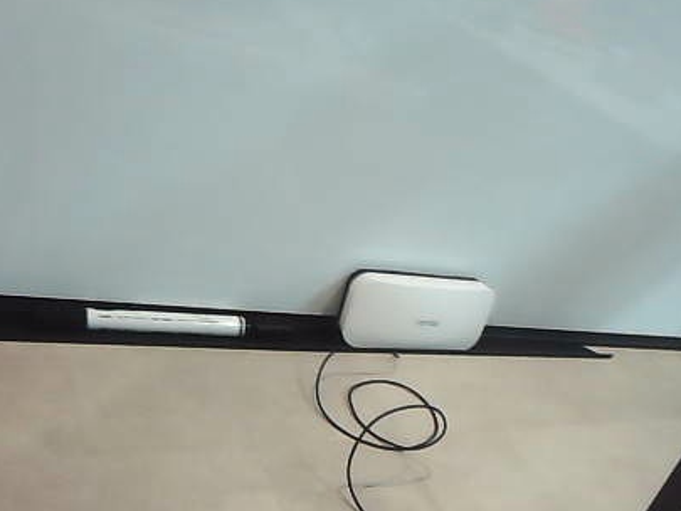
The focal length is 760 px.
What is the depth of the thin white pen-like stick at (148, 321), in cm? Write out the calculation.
True size ≈ 10.8 cm
Edge pixels: (86, 318), (245, 326)
Size in the image = √((245 − 86)² + (326 − 318)²) = 159 px
Distance from the camera = focal length × true size / size in the image = 760 × 10.8 / 159 = 51.6 cm
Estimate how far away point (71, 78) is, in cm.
43.0
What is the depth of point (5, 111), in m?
0.43
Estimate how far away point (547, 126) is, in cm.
57.5
